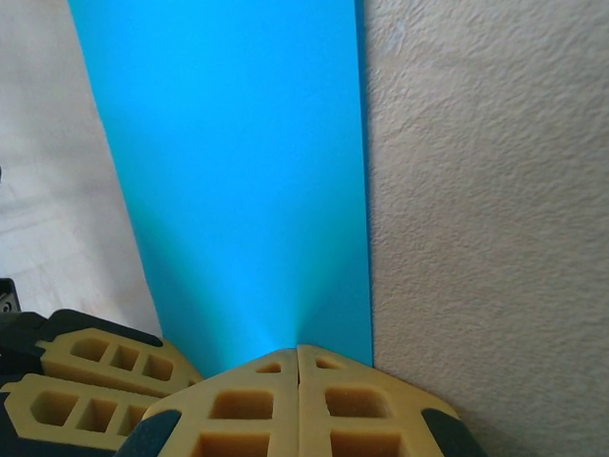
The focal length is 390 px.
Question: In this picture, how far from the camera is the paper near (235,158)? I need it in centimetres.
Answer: It's 8.4 centimetres away.

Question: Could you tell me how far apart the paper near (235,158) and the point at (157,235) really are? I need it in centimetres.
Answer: I'd say 5.6 centimetres.

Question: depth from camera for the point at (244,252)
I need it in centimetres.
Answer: Estimated at 9.4 centimetres.

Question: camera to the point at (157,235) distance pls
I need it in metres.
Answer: It's 0.126 metres away.

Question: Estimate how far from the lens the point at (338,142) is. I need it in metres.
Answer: I'd estimate 0.064 metres.

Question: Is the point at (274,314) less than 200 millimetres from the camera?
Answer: yes

